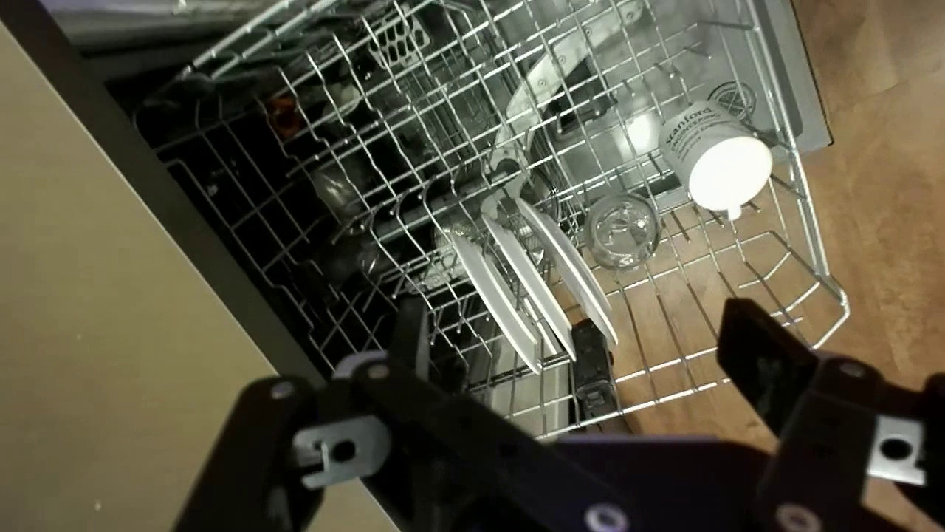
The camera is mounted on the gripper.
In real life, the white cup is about 5 inches long.
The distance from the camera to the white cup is 21 inches.
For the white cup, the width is 3 inches.
